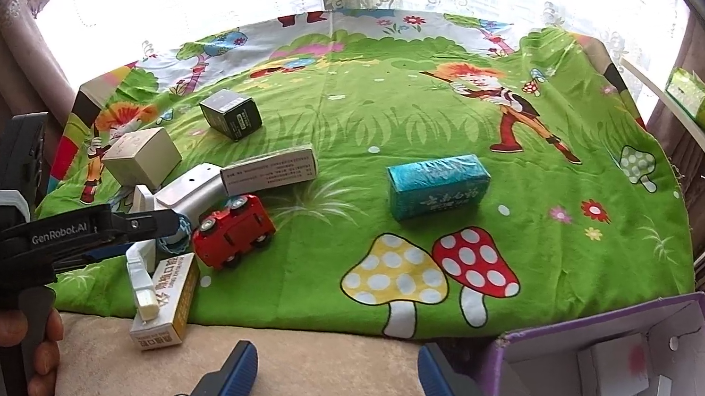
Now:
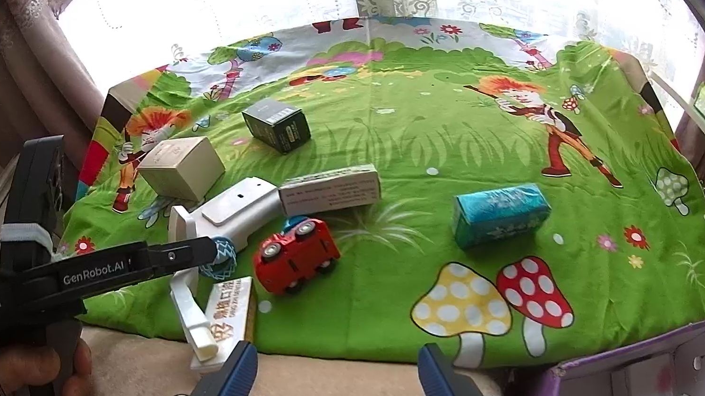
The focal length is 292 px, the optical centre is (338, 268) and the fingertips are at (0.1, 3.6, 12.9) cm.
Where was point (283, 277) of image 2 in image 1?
[220, 252]
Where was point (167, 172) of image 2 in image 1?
[127, 161]
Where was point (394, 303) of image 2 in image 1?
[326, 273]
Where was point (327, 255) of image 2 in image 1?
[262, 229]
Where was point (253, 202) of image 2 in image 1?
[202, 184]
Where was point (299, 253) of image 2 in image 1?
[233, 227]
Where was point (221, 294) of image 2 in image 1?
[165, 268]
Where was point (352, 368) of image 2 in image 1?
[282, 337]
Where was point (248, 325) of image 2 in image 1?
[185, 295]
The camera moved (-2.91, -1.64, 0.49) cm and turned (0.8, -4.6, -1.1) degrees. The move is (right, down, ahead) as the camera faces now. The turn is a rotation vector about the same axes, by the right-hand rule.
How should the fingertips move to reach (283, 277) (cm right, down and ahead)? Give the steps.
Same point in image 1: (220, 252)
Lens distortion: too large to triangulate
Depth ~ 18.6 cm
Right of the camera = (x - centre x) * depth / focal length = (283 - 338) * 18.6 / 292 = -3.5 cm
Down from the camera = (y - centre y) * depth / focal length = (277 - 268) * 18.6 / 292 = 0.6 cm
From the fingertips = (right, down, depth) - fingertips = (-3.5, 0.6, 18.6) - (0.1, 3.6, 12.9) = (-3.6, -3.0, 5.7) cm
Would closing now pinch that exact spot? no
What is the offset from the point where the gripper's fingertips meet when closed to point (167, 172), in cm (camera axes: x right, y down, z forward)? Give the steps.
Same point in image 1: (127, 161)
Lens distortion: too large to triangulate
Depth ~ 24.8 cm
Right of the camera ~ -17.4 cm
Down from the camera ~ -9.8 cm
From the fingertips = (right, down, depth) - fingertips = (-17.4, -9.8, 24.8) - (0.1, 3.6, 12.9) = (-17.5, -13.4, 11.9) cm
Would closing now pinch that exact spot? no
